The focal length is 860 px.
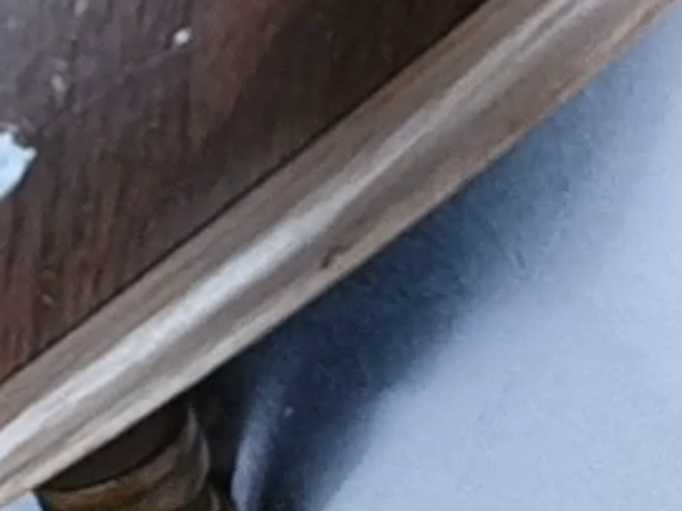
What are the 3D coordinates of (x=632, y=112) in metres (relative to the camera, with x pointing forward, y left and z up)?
(0.074, -0.027, 0.012)

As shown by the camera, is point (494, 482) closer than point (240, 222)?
No

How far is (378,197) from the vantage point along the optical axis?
2.56 inches

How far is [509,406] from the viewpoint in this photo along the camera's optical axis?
88mm

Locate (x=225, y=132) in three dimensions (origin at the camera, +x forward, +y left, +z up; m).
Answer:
(0.071, 0.010, 0.010)

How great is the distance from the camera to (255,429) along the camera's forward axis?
8.4 centimetres

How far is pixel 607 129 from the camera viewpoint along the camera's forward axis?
0.075 m

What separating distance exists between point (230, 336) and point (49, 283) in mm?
21

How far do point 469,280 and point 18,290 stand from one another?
4.2 cm

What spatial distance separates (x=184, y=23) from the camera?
0.067m

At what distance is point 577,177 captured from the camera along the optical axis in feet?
0.251

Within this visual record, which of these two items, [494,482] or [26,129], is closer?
[26,129]

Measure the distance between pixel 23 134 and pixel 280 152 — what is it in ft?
0.073

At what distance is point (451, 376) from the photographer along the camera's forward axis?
85 millimetres

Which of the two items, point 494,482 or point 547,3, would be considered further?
point 494,482

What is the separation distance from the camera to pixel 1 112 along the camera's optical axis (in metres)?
0.067

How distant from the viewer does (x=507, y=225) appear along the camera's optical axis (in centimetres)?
7.8

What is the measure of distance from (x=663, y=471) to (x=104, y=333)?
6.7 centimetres

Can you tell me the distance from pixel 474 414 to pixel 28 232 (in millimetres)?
48

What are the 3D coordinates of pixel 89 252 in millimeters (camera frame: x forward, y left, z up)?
(75, 23, 0)

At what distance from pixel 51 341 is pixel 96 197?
0.016m
